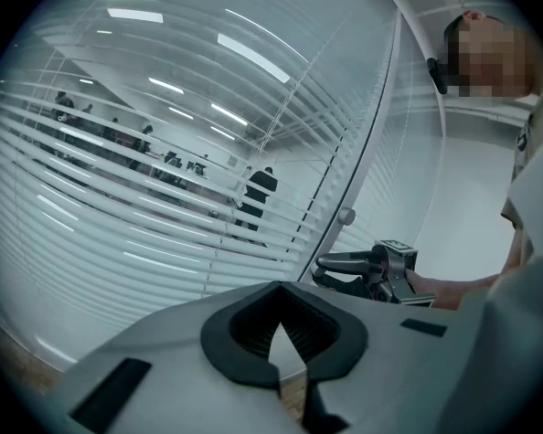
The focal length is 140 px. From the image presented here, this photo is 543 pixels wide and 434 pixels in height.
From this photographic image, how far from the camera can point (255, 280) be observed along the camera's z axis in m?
0.222

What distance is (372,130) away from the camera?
214mm

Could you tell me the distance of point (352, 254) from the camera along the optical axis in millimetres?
205

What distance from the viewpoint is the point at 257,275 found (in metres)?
0.221

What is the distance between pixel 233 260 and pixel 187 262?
6.6 centimetres

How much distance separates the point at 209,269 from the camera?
186 mm

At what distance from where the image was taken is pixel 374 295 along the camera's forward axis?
160 millimetres

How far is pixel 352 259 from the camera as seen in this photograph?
0.191 m

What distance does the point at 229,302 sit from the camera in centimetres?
7.0

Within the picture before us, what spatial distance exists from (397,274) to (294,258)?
17.2 centimetres

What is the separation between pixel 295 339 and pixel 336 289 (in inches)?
6.08

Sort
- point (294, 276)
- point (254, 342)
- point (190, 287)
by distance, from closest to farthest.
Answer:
point (254, 342)
point (190, 287)
point (294, 276)

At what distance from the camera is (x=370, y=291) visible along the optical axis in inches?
6.53

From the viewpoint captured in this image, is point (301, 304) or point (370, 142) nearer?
point (301, 304)

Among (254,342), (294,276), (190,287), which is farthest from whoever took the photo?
(294,276)

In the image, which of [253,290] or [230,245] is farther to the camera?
[230,245]

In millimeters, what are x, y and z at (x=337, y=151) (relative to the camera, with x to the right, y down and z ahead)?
(120, -121, 222)

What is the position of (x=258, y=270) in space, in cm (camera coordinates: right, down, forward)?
(-2.3, 9.1, 22.4)

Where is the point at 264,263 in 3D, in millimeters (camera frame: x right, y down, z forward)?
(-12, 80, 230)

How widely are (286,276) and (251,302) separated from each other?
0.193 m

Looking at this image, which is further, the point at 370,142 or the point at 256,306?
the point at 370,142

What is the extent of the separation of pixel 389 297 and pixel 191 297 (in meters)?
0.285

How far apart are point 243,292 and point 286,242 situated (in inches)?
6.37
